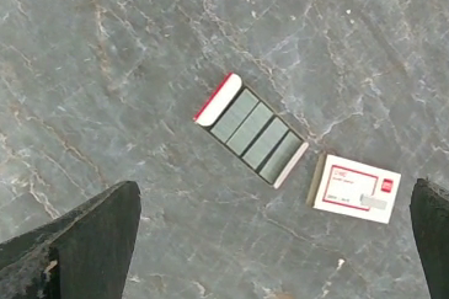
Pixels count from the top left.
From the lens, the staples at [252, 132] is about 31 centimeters away.
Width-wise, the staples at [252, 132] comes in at 4 centimeters.
